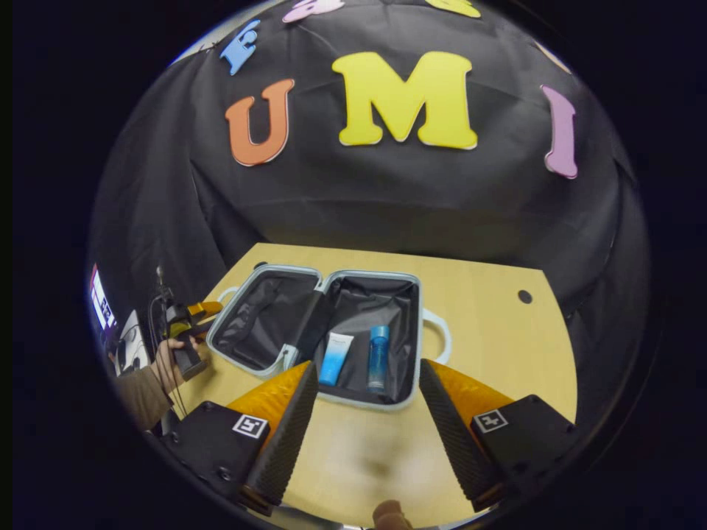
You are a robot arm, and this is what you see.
Question: Estimate depth: the surface at 444,436. Report lengths in m. Number only.
Answer: 0.077

Question: Less than 0.2 meters from the camera: is that where the open suitcase located at 318,327 is? (yes/no)
Answer: no

Question: Depth of the surface at 509,291 from the viewer (m)? Number only.
Answer: 0.537

Question: Looking at this photo, what's the depth of the surface at 558,224 (m)? Number only.
Answer: 0.484

